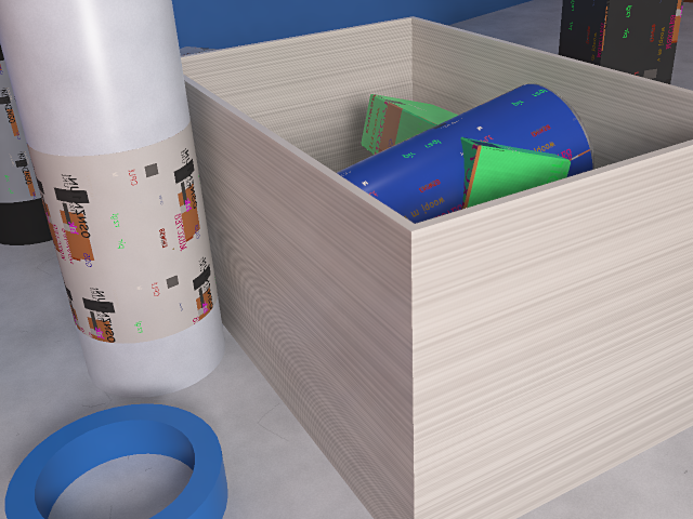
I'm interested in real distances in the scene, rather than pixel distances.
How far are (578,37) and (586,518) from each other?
441 mm

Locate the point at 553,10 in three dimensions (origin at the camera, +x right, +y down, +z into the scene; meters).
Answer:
(0.382, -0.460, 1.393)

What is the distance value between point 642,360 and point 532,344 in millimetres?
80

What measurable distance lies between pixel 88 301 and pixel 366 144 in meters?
0.202

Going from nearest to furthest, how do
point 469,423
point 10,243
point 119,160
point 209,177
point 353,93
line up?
point 469,423
point 119,160
point 209,177
point 353,93
point 10,243

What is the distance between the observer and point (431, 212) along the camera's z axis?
32.8 cm

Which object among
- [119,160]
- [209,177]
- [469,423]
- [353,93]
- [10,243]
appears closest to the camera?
[469,423]

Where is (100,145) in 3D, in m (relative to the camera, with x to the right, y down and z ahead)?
(-0.124, -0.057, 0.379)

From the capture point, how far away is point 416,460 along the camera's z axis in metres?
0.306

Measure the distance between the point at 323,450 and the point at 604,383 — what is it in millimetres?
149

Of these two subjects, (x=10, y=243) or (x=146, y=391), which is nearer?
(x=146, y=391)

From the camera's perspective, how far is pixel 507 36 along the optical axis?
1.231 m

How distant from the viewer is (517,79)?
0.481 meters

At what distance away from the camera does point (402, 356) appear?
0.945 ft

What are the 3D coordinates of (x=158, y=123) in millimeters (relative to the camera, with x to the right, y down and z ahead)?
(-97, -70, 391)

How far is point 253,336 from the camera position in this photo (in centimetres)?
46.2

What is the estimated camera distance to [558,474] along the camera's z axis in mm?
363

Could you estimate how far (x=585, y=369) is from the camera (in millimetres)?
339

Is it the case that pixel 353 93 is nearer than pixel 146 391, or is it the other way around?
pixel 146 391

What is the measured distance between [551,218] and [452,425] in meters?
0.093

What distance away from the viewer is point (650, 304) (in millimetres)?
343

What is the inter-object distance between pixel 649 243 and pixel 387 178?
0.116 m

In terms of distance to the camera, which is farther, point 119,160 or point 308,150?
point 308,150
